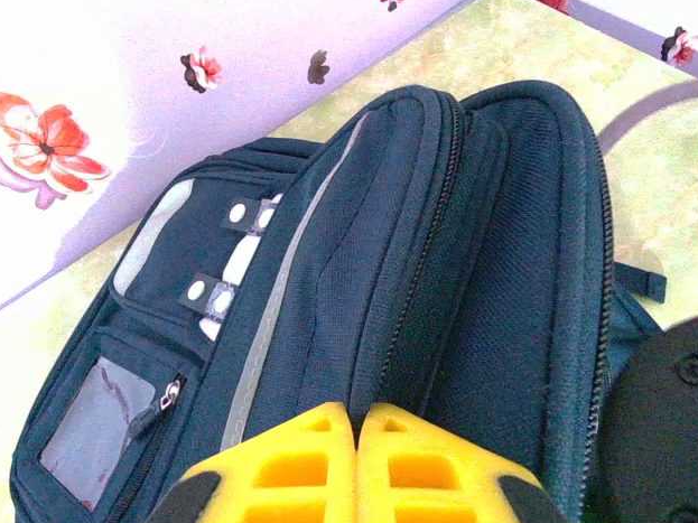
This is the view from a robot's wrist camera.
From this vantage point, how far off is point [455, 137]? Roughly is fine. 115 mm
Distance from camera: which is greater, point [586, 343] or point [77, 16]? point [77, 16]
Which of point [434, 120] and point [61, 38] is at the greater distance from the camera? point [61, 38]
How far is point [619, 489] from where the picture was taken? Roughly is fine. 83 mm
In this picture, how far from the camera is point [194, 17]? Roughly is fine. 392 mm
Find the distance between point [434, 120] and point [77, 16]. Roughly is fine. 353 mm
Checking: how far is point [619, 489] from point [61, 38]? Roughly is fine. 434 mm
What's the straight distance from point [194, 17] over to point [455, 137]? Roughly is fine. 373 mm
